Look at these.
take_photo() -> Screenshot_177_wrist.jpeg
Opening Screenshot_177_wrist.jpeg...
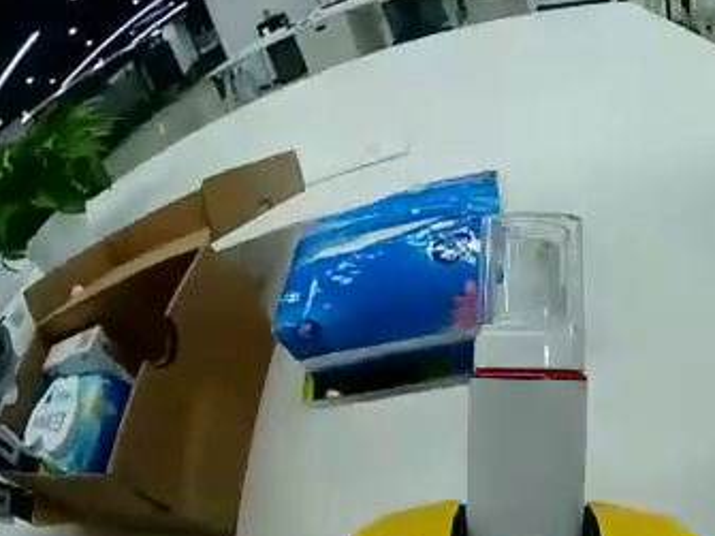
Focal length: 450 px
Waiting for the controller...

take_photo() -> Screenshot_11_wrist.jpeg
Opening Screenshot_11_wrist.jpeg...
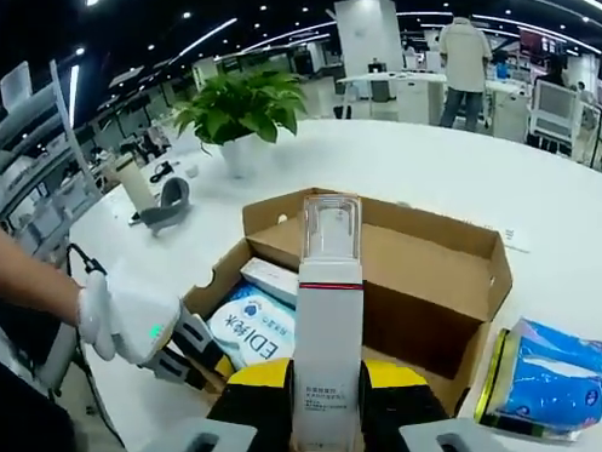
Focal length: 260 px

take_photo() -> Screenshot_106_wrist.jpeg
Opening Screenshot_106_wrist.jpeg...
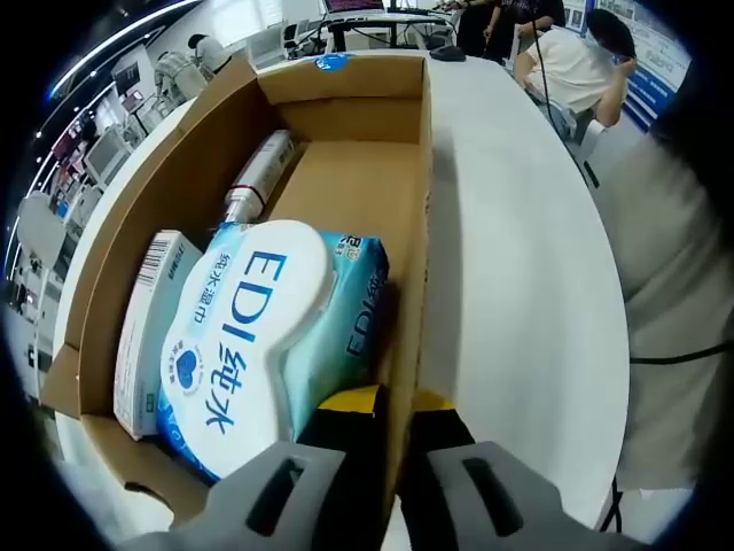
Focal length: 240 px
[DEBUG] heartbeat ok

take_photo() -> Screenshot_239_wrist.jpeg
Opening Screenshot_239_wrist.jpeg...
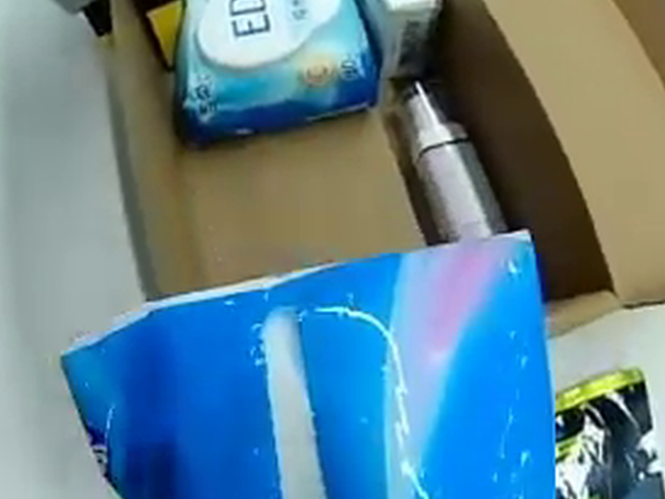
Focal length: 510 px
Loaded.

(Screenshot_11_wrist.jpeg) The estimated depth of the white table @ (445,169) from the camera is 0.545m.
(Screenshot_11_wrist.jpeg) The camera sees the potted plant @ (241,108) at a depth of 0.595m.
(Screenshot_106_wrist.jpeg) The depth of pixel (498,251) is 0.152m.
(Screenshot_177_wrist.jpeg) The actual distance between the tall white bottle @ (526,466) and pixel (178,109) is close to 6.240m.
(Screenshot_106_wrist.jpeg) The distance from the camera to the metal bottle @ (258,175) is 0.159m.
